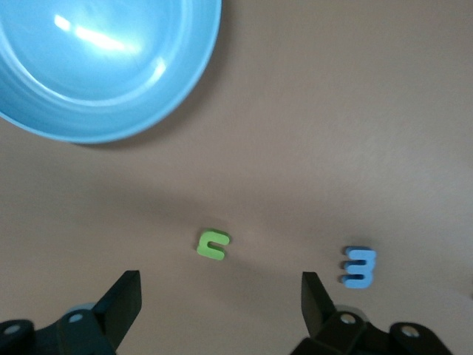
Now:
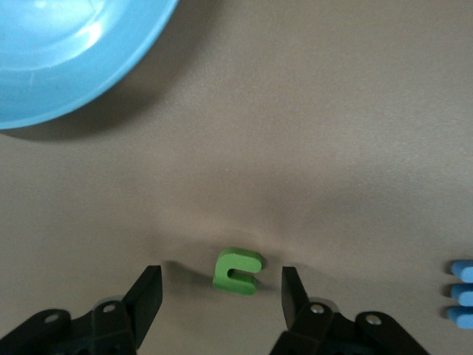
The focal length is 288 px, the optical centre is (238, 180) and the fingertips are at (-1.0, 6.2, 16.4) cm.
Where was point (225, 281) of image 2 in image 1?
[205, 248]
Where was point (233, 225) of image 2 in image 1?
[213, 214]
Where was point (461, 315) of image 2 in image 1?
[347, 280]
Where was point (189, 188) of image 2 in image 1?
[187, 187]
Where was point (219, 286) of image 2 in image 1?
[200, 251]
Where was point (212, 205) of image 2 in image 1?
[201, 200]
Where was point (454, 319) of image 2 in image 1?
[344, 282]
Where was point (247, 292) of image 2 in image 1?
[218, 257]
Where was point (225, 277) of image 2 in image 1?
[205, 246]
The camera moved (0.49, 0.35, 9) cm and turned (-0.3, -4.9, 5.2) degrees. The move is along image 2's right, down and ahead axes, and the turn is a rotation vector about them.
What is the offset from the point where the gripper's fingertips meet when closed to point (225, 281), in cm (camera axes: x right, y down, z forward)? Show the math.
Same point in image 1: (205, 248)
Lens distortion: small
Without the rotation = (205, 248) rotated by (0.3, 4.9, -5.2) degrees = (236, 248)
Shift in y = 248 − 281 = -33 px
Pixels from centre = 248 − 180 = 68 px
Depth = (focal length × move down − pixels from centre × move ahead) / shift = (288 × 0.35 − 68 × 9) / (-33) = (100.8 − 612) / (-33) = -511.2 / (-33) = 15.5 cm
Right of the camera = (x − centre x) × depth / focal length = (225 − 238) × 15.5 / 288 = -0.7 cm
Down from the camera = (y − centre y) × depth / focal length = (281 − 180) × 15.5 / 288 = 5.4 cm
From the fingertips = (right, down, depth) − fingertips = (-0.7, 5.4, 15.5) − (-1.0, 6.2, 16.4) = (0.3, -0.8, -0.9) cm
Between the fingers? yes
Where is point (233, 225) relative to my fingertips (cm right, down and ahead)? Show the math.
Same point in image 1: (213, 214)
Lens distortion: small
Without the rotation = (213, 214) rotated by (0.3, 4.9, -5.2) degrees = (241, 213)
Shift in y = 213 − 225 = -12 px
Pixels from centre = 213 − 180 = 33 px
Depth = (focal length × move down − pixels from centre × move ahead) / shift = (288 × 0.35 − 33 × 9) / (-12) = (100.8 − 297) / (-12) = -196.2 / (-12) = 16.3 cm
Right of the camera = (x − centre x) × depth / focal length = (233 − 238) × 16.3 / 288 = -0.3 cm
Down from the camera = (y − centre y) × depth / focal length = (225 − 180) × 16.3 / 288 = 2.5 cm
From the fingertips = (right, down, depth) − fingertips = (-0.3, 2.5, 16.3) − (-1.0, 6.2, 16.4) = (0.7, -3.7, -0.1) cm
Between the fingers? no
